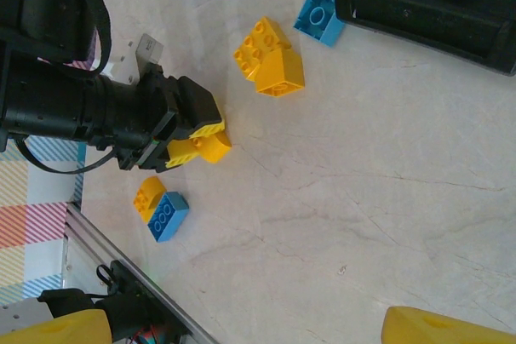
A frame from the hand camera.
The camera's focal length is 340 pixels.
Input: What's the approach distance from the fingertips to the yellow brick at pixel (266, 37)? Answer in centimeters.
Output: 26.1 centimeters
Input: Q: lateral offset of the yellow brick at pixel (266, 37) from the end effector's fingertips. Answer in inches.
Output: right 0.8 inches
